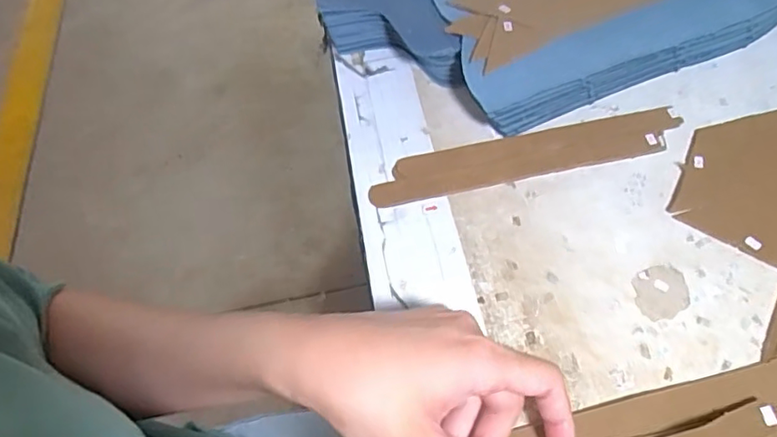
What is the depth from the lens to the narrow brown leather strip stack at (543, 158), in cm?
38.5
